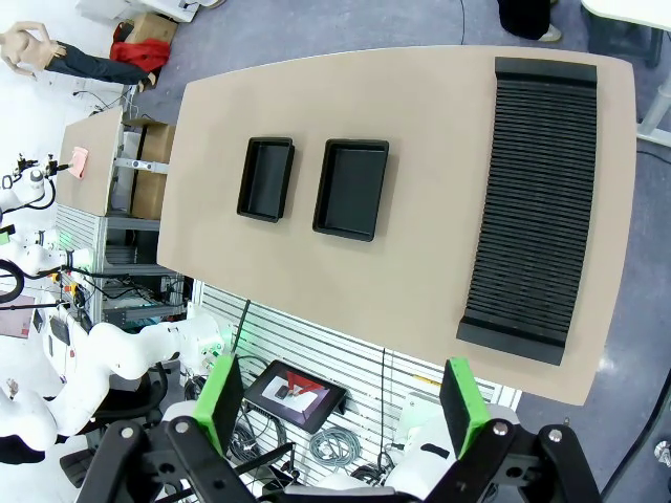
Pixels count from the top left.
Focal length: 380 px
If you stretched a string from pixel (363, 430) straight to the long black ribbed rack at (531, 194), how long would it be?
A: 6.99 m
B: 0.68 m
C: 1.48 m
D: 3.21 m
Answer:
B
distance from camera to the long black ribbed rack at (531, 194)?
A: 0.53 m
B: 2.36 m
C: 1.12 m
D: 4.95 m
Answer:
A
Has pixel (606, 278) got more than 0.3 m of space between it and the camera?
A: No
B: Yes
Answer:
B
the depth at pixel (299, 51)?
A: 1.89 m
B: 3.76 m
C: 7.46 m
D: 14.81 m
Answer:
A
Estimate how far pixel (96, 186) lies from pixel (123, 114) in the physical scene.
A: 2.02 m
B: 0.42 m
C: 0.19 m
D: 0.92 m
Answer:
B
